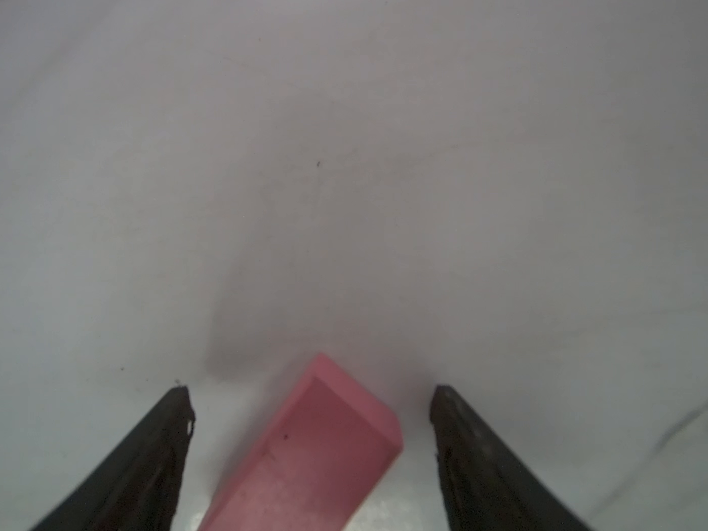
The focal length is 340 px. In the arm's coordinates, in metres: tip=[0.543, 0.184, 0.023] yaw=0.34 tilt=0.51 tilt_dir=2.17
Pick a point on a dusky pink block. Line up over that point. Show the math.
Dusky pink block: pixel (321, 456)
Going straight down, the gripper lands at: (310, 411)
Offset right in the image ≈ 0.005 m
Offset up in the image ≈ -0.008 m
Image right, in the arm's axes = (cos(yaw), sin(yaw)) = (cos(0.34), sin(0.34)) = (0.943, 0.333)
Image up, in the arm's axes = (-sin(yaw), cos(yaw)) = (-0.333, 0.943)
Move = offset right × image right + offset up × image up = 0.005 × (0.943, 0.333) + (-0.008) × (-0.333, 0.943) = (0.007, -0.006) m
Goal = tip + move = (0.543, 0.184) + (0.007, -0.006) = (0.550, 0.178) m
Distance to move = √(0.007² + (-0.006)²) = 0.009 m
Lined up already (within 0.02 m)? 0.009 < 0.02, so yes
